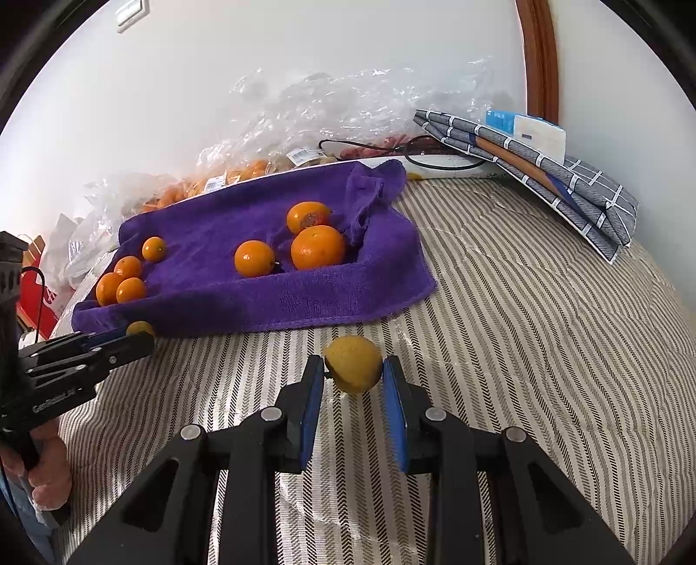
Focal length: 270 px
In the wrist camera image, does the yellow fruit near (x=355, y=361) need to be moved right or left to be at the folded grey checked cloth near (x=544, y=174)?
Right.
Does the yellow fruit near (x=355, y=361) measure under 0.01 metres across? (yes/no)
No.
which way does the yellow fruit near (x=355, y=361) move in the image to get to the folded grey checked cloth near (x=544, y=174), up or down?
Up.
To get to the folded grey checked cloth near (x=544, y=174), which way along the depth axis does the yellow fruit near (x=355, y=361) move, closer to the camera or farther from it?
Farther.
